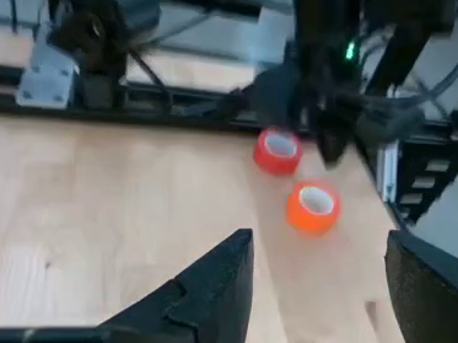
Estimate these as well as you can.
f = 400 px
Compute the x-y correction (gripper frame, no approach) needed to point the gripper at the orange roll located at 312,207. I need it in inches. right 1.0in; down 5.5in
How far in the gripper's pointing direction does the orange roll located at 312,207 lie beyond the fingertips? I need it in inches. 12.8in
